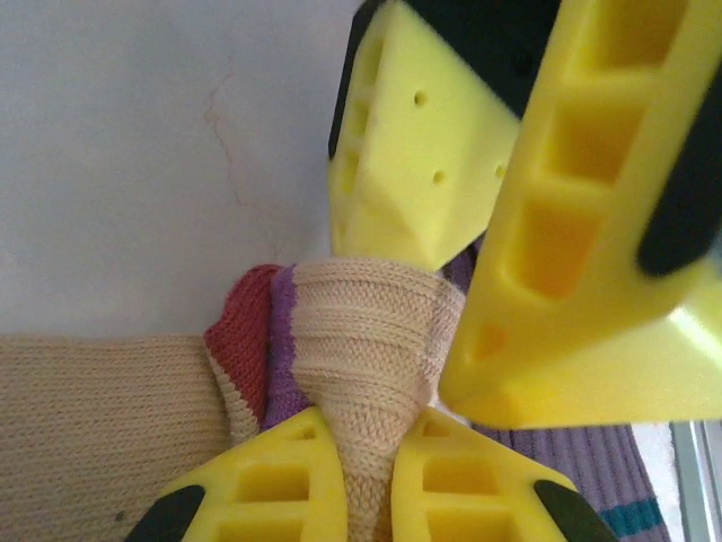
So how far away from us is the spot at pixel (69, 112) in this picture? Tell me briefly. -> 10.4 cm.
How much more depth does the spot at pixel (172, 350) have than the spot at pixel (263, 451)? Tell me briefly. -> About 2.5 cm.
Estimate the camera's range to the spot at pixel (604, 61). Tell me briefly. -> The camera is 4.7 cm from the spot at pixel (604, 61).
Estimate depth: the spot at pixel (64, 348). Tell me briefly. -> About 8.7 cm.
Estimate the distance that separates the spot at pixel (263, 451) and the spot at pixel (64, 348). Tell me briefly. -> approx 4.7 cm
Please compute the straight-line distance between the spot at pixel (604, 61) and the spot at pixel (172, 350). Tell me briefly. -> ~9.5 cm
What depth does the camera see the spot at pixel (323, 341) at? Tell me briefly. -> Estimated at 8.2 cm.
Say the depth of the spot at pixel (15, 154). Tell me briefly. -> Looks like 9.4 cm.
